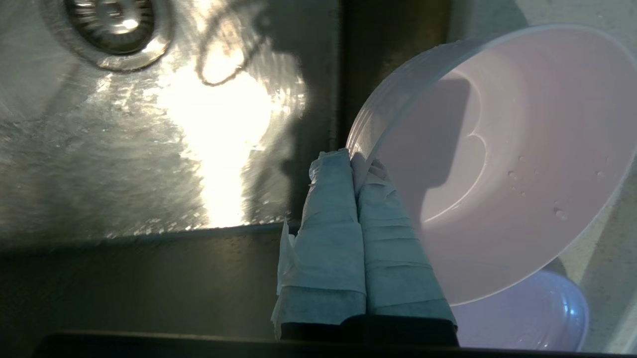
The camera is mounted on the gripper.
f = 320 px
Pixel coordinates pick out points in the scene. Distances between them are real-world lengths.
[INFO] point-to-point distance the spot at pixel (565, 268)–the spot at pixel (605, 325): 61 millimetres.
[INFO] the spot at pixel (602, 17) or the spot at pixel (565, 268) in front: The spot at pixel (602, 17).
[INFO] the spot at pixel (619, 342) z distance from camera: 266 millimetres.
